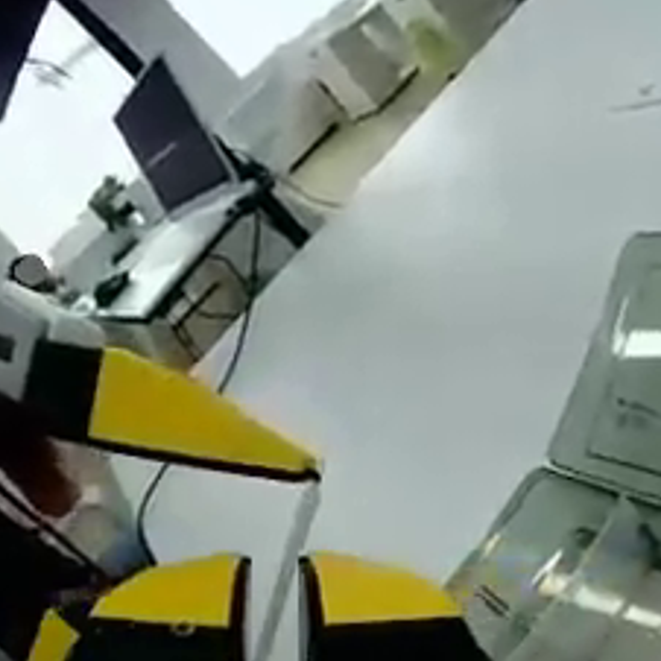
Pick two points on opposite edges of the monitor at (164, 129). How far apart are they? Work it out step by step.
Real span ≈ 22.3 cm
Edge pixels: (137, 80), (200, 195)
Span in pixels = √((200 − 137)² + (195 − 80)²) = 131 px
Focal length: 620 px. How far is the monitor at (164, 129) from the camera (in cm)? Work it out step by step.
Distance from the camera = focal length × real span ÷ span in pixels = 620 × 22.3 ÷ 131 = 105.5 cm
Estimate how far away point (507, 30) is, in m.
1.005
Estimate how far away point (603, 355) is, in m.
0.249
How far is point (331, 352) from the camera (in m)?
0.582
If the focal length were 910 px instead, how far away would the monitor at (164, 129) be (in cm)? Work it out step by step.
Distance from the camera = focal length × real span ÷ span in pixels = 910 × 22.3 ÷ 131 = 154.9 cm
